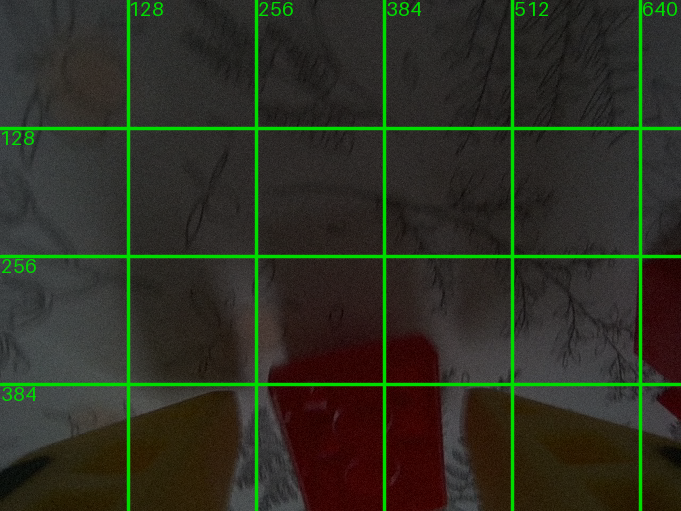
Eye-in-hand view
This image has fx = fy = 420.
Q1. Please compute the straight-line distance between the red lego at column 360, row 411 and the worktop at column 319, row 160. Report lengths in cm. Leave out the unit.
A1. 5.0

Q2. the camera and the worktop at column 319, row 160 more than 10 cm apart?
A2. nope

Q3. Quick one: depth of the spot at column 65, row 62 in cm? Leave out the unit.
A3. 6.8

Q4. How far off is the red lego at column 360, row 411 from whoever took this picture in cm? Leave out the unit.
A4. 8.1

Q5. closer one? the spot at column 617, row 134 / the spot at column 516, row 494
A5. spot at column 516, row 494

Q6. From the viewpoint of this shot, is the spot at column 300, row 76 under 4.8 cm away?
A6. nope

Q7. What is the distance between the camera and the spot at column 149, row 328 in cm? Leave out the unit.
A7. 9.1

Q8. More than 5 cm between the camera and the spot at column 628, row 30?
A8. yep

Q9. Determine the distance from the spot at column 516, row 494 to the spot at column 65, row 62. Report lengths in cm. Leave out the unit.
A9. 10.3

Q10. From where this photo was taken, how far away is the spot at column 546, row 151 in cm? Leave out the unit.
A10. 8.8

